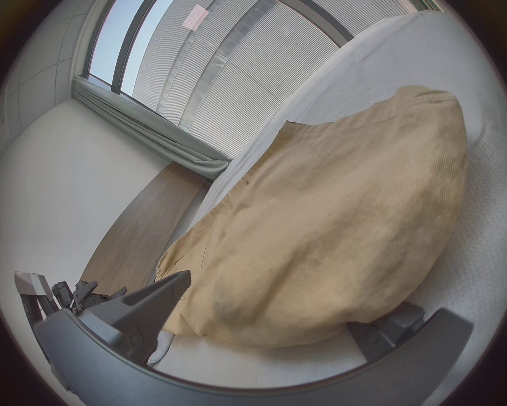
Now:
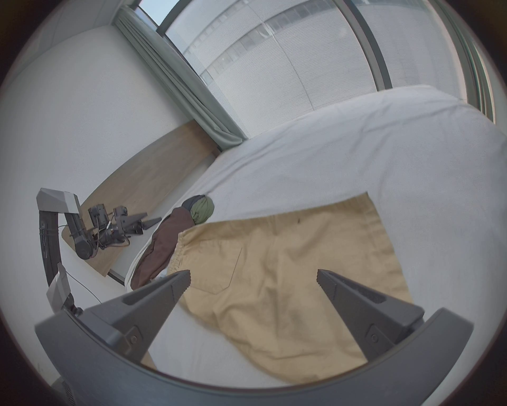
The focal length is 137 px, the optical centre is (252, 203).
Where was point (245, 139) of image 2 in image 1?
[231, 160]
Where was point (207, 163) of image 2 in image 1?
[200, 199]
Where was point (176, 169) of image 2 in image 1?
[167, 217]
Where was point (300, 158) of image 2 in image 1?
hidden
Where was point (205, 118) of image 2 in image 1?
[183, 154]
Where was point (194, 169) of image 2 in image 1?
[188, 210]
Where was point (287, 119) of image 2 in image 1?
[265, 121]
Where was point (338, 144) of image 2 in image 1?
[330, 88]
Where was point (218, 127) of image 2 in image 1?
[199, 158]
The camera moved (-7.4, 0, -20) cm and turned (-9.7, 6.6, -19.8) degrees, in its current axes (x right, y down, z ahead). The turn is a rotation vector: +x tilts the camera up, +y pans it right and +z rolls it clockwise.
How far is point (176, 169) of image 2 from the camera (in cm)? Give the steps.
Match in image 1: (167, 217)
Lens distortion: too large to triangulate
Estimated depth ≈ 103.1 cm
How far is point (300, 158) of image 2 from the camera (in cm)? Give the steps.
Match in image 1: hidden, so can't triangulate
Estimated depth ≈ 44.0 cm
